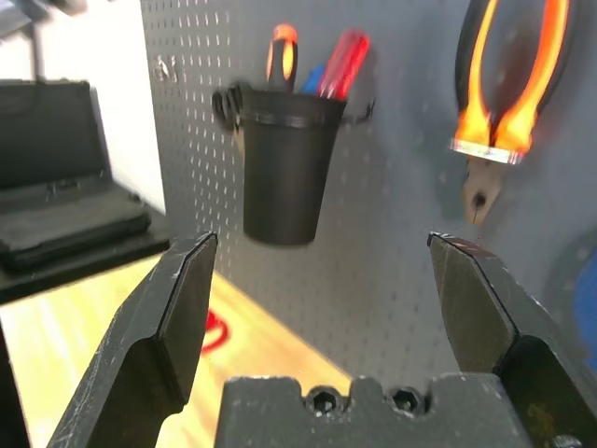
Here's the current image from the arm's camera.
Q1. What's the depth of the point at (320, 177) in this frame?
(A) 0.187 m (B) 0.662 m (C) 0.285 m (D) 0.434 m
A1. C

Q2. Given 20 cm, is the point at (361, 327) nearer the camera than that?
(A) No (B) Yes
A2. A

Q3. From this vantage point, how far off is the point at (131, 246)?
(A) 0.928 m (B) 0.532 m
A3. A

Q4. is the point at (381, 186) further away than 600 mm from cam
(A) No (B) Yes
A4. A

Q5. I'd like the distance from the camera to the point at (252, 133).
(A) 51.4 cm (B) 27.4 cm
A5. B

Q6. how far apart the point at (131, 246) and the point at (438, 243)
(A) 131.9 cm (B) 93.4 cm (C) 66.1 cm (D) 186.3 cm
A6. B

